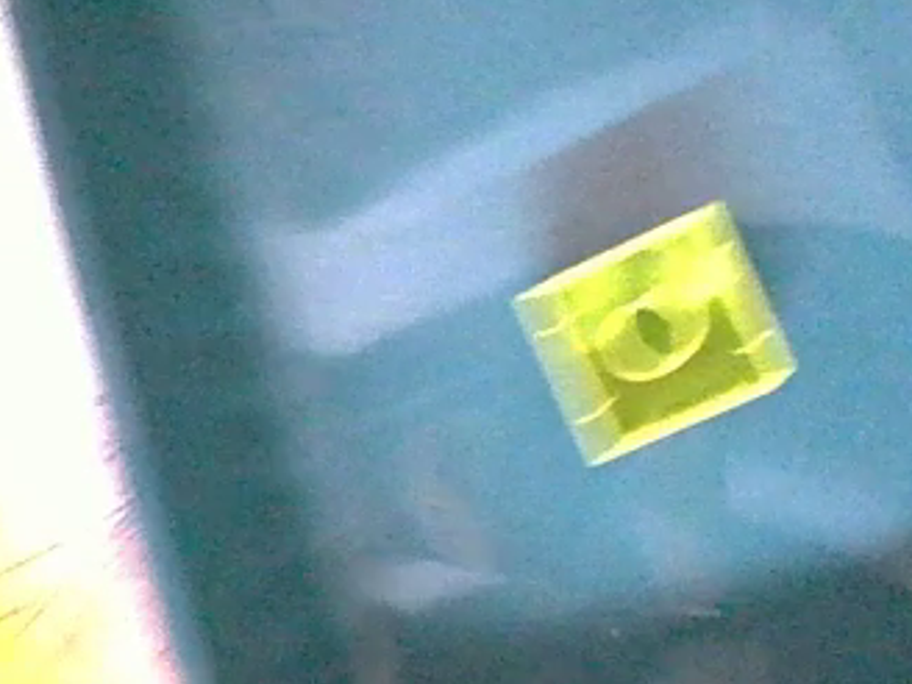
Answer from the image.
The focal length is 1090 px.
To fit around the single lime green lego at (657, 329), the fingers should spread 4.1 centimetres.
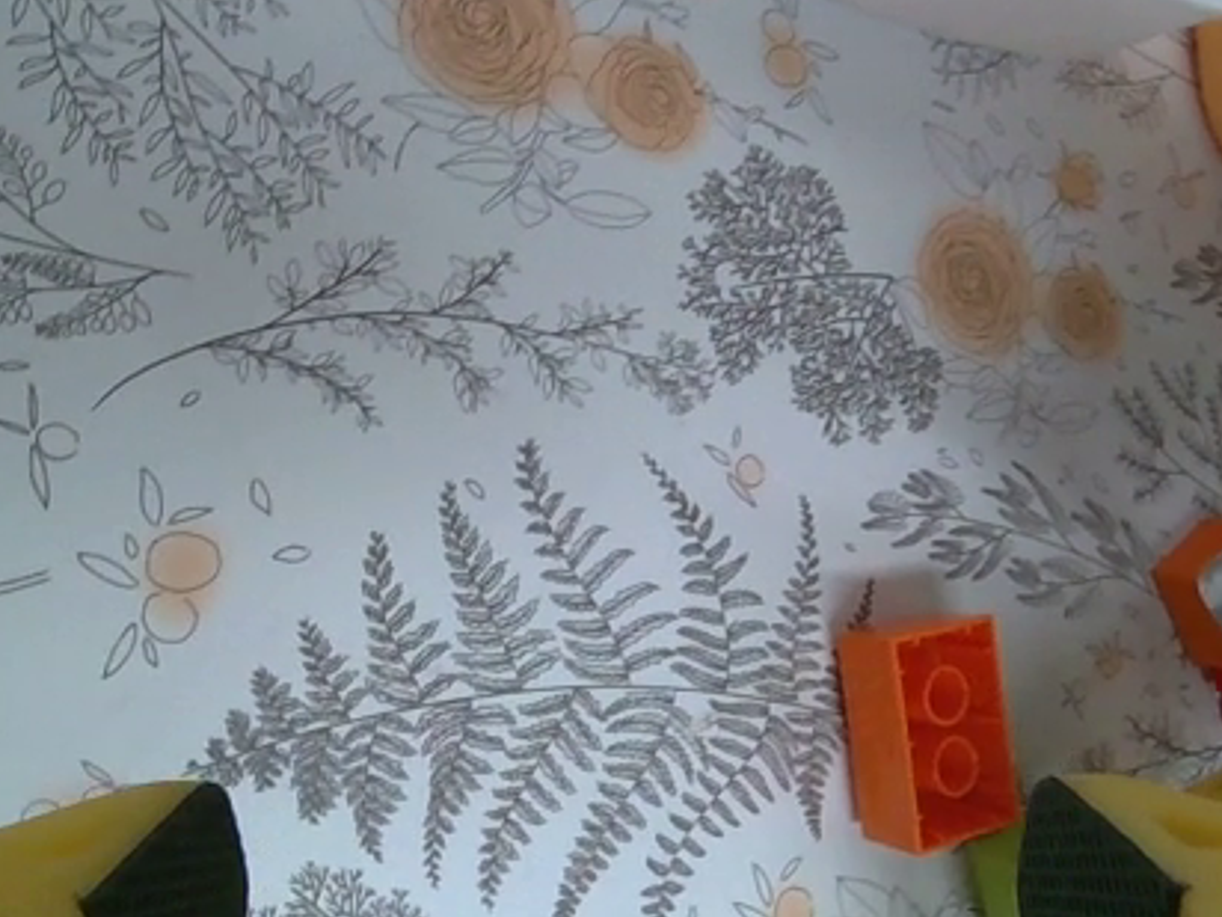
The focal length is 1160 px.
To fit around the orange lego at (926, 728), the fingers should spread 3.7 centimetres.
